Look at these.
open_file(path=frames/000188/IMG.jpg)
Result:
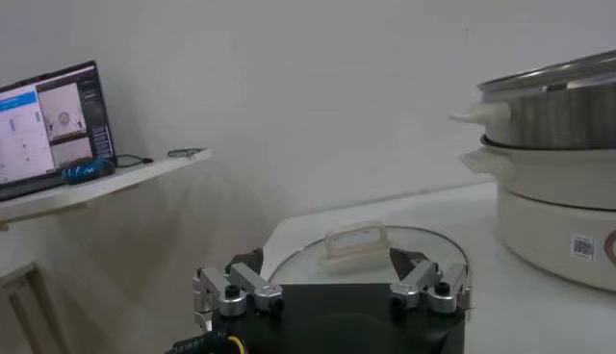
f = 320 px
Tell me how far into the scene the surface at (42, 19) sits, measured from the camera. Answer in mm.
788 millimetres
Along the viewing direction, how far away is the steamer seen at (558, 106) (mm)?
286 millimetres
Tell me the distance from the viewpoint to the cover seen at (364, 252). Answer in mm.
470 millimetres
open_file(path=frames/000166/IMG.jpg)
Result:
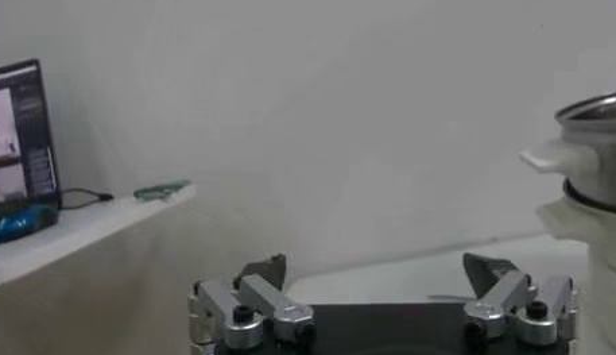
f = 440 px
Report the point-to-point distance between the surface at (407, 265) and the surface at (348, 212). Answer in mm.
133 millimetres
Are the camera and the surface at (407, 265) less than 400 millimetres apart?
No
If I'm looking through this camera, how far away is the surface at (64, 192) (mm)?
843 millimetres
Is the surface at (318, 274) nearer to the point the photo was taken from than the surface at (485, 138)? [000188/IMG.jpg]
No
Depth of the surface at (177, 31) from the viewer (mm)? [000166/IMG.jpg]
777 millimetres
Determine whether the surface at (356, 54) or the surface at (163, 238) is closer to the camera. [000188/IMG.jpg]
The surface at (356, 54)
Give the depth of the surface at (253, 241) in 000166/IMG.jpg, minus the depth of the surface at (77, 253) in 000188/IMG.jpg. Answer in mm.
-128 millimetres
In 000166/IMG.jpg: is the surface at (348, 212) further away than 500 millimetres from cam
Yes
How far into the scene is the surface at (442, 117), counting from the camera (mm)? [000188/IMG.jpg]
684 millimetres
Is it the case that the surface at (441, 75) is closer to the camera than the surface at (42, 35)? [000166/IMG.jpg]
Yes
